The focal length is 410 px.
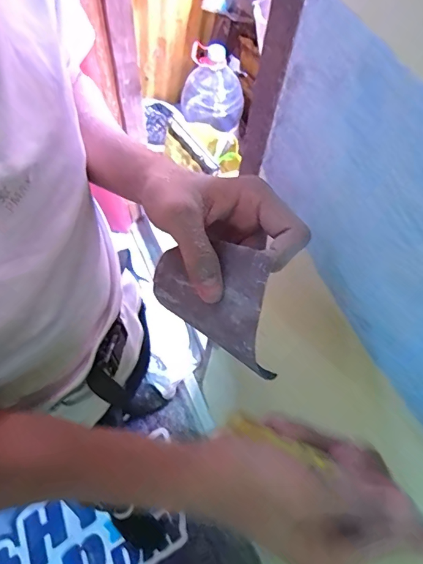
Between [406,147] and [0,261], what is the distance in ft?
0.782

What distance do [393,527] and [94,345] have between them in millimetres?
342

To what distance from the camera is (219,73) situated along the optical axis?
1.610 meters

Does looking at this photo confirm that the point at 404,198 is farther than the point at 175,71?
No

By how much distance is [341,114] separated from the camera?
0.239 meters

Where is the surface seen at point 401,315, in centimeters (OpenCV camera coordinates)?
(11.6, 2.1, 24.6)

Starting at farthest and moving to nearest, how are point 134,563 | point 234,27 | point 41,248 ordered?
point 234,27, point 134,563, point 41,248

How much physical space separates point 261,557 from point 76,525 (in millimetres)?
619

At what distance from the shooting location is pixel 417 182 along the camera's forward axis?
0.656 feet

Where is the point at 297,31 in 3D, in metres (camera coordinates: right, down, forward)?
(0.053, -0.152, 0.255)

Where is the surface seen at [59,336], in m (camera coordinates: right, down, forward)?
(-0.138, 0.050, 0.373)

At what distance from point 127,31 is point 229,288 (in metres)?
1.020

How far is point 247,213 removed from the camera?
0.273m

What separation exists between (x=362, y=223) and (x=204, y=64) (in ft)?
4.972

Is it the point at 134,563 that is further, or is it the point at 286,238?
the point at 134,563

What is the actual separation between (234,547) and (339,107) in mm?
1448

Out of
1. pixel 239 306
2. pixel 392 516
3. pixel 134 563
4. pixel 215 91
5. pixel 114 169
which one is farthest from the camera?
pixel 215 91

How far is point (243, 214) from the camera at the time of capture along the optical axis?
0.274m

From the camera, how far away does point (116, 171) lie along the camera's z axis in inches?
13.95

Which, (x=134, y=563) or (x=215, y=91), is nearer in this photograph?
(x=134, y=563)

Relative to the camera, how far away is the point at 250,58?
193.1cm

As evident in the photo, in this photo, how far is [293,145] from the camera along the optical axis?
11.95 inches

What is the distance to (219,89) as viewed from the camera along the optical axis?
64.04 inches
